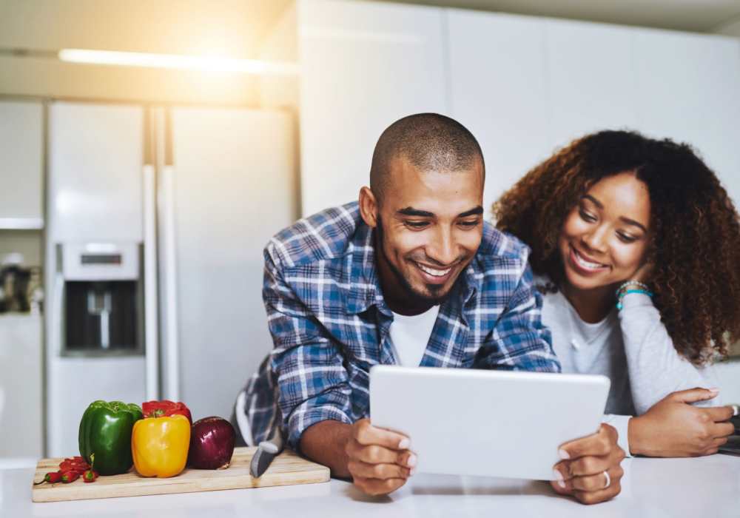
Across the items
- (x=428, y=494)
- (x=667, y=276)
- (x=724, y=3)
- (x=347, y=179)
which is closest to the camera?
(x=428, y=494)

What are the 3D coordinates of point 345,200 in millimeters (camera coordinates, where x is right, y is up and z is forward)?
(-66, 158, 1957)

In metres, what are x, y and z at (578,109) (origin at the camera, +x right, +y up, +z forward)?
(0.61, 0.44, 2.16)

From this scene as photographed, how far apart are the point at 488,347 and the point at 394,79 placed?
1171 millimetres

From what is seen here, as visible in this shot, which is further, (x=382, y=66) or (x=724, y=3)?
(x=382, y=66)

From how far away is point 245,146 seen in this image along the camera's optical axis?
2.10 metres

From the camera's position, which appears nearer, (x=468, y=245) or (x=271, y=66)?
(x=468, y=245)

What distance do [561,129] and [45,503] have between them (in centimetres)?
178

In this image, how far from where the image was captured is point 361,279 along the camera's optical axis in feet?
3.21

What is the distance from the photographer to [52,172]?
1972mm

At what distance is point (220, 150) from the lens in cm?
207

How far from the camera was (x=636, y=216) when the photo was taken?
1164 mm

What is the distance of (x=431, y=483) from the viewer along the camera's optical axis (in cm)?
78

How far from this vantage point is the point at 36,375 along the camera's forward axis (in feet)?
7.32

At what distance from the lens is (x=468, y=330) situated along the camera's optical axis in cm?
99

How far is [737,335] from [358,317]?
2.21 ft

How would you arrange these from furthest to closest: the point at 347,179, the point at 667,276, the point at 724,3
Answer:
the point at 347,179 > the point at 724,3 > the point at 667,276

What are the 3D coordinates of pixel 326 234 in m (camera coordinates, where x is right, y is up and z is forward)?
(-0.06, 0.03, 1.01)

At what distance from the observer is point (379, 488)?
2.27 ft

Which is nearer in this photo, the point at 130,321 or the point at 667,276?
the point at 667,276

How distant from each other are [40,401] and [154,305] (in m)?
0.56

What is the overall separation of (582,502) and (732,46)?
3.64 ft

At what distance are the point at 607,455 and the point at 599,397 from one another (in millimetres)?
85
